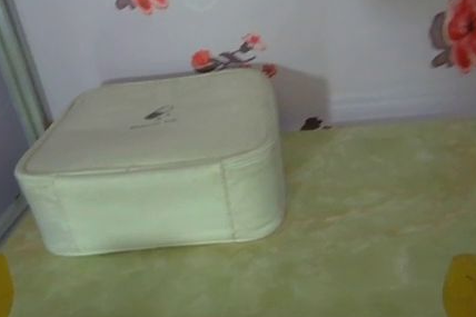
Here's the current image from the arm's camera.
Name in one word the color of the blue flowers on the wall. Red
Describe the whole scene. A pale, box-shaped case with rounded corners and a small dark logo on its lid sits on a greenish, marble-patterned surface. Behind it is a light wall decorated with red flowers on dark stems. Yellow tips, likely parts of a gripper, show at the lower left and right edges.
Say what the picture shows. The picture shows an off-white case with rounded corners resting on a marbled green surface against a floral wall.
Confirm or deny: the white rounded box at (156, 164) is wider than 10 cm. yep
